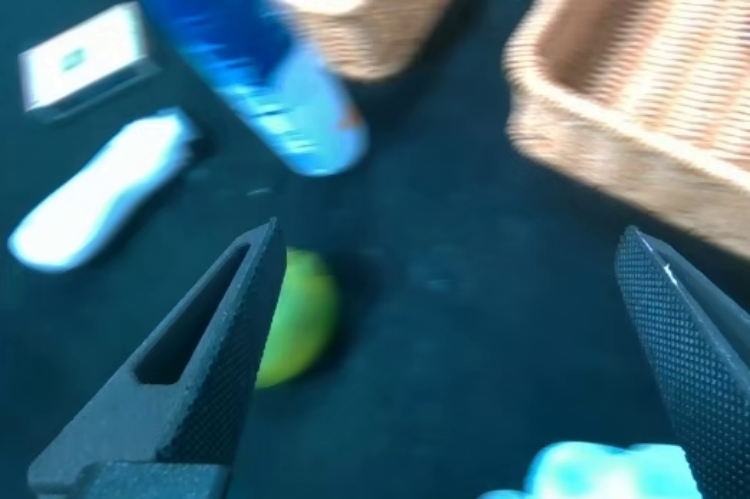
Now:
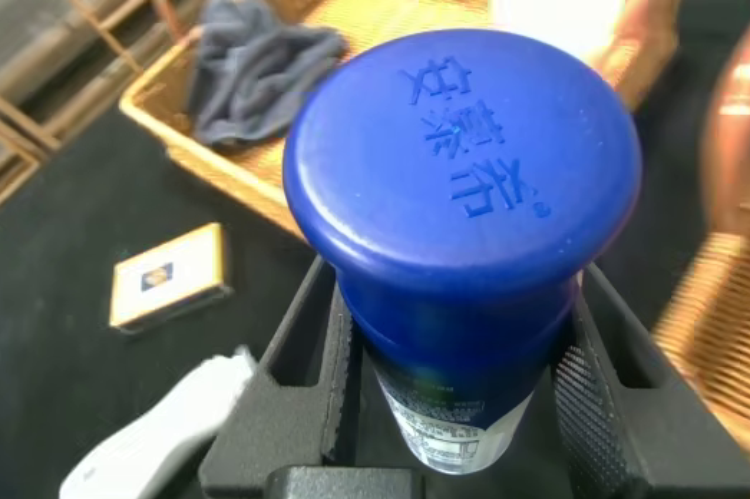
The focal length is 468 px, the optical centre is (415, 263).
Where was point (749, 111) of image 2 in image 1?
out of view
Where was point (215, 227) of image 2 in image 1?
[129, 5]
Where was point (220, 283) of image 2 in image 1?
[142, 59]
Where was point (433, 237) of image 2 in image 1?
out of view
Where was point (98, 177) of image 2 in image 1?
out of view
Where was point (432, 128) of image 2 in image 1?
out of view
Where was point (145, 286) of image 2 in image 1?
[61, 68]
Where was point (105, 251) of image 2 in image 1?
[10, 44]
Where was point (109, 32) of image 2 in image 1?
out of view
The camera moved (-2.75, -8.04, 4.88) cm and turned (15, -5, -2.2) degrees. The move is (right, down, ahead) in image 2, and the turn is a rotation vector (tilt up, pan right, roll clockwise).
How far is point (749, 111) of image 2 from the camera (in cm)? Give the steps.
In image 1: out of view, so can't triangulate
Depth by eye ≈ 18.4 cm
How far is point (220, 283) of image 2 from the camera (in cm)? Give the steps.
In image 1: (142, 59)
Lens distortion: small
Corrected for the turn = (142, 59) rotated by (-15, 5, 2.2) degrees = (217, 190)
Parallax in y = 190 - 283 = -93 px
Pixels from centre = 190 - 263 = -73 px
Depth = (focal length × move down - pixels from centre × move ahead) / parallax = (468 × (-8.04) - (-73) × 4.88) / (-93) = (-3762.72 - (-356.24)) / (-93) = -3406.48 / (-93) = 36.6 cm
